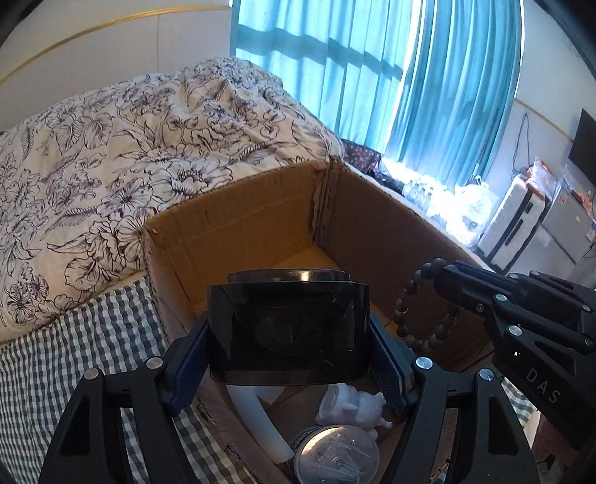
In the depth comparison of pixel (269, 236) and pixel (339, 444), the closer one is pixel (339, 444).
The z-distance from the camera to pixel (284, 229) is 30.1 cm.
From the viewpoint, pixel (354, 248) is farther than pixel (215, 221) by approximately 7.8 cm.
Between pixel (183, 256) and pixel (369, 317), the lens is nearest to pixel (369, 317).
